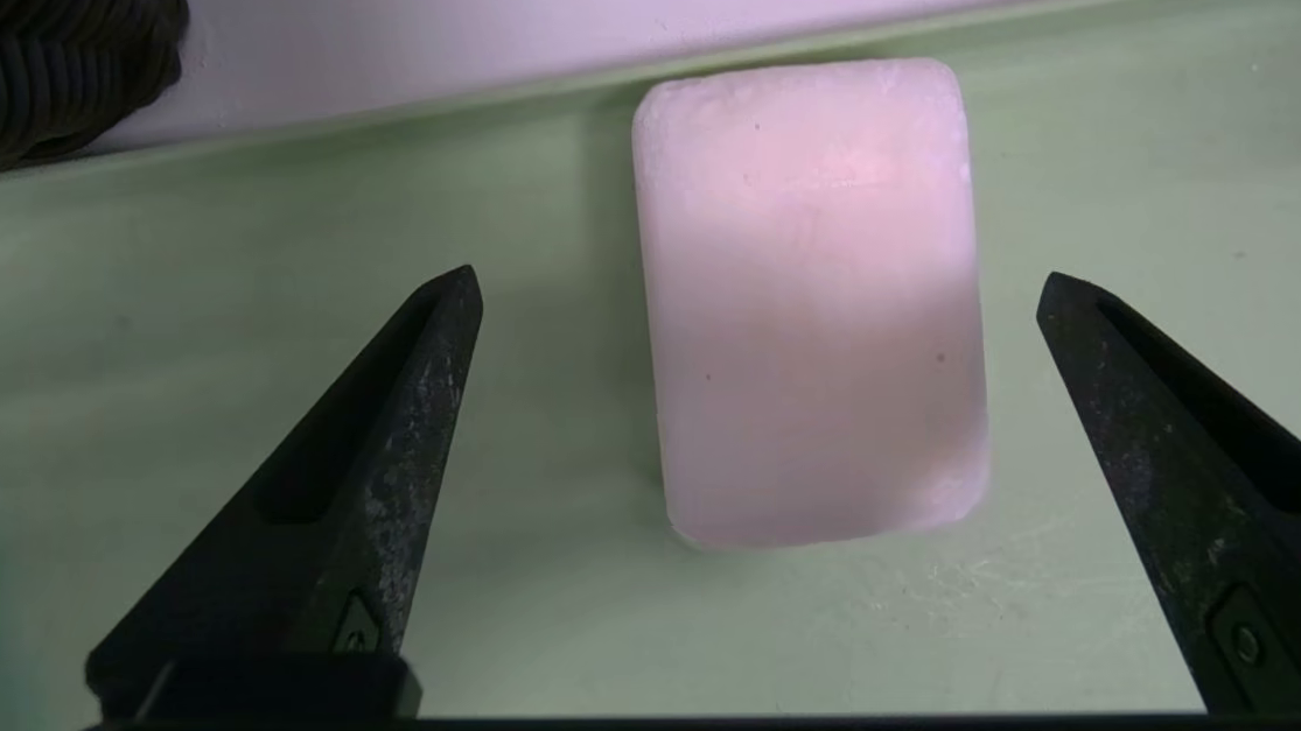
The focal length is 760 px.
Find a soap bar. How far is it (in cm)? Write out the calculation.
Location: (811, 299)
Edges: (793, 65), (837, 540)
Span in the image = √((837 − 793)² + (540 − 65)²) = 477 px
Real span ≈ 8.6 cm
Depth = focal length × real span / span in the image = 760 × 8.6 / 477 = 13.7 cm
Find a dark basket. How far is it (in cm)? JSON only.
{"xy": [61, 20], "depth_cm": 11.0}
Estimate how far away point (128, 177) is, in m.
0.153
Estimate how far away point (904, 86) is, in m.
0.133
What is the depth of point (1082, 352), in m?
0.111
